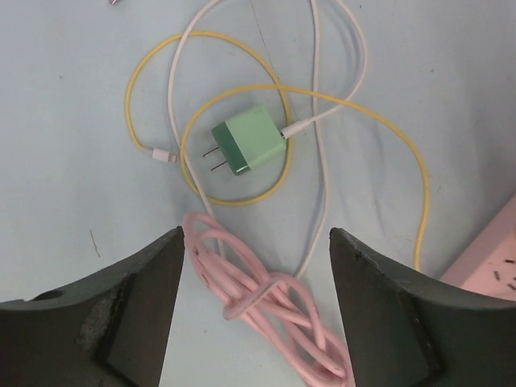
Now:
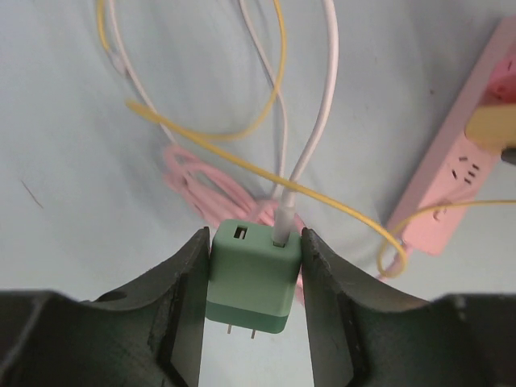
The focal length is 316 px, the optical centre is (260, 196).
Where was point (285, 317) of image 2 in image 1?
moved
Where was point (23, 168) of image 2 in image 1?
[88, 209]
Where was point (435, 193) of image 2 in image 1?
hidden
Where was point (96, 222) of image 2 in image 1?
hidden
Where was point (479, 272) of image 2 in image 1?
out of view
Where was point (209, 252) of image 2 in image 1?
on the gripper
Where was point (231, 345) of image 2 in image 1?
out of view
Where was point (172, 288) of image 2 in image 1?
on the gripper
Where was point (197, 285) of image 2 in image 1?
on the gripper
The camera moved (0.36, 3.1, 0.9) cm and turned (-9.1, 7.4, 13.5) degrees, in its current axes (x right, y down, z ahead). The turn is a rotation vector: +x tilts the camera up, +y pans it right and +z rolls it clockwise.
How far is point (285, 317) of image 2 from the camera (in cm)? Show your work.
Same point in image 1: it moved, so can't triangulate
Depth: about 14.4 cm
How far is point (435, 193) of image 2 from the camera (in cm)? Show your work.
Same point in image 1: hidden, so can't triangulate
Depth: about 25.3 cm
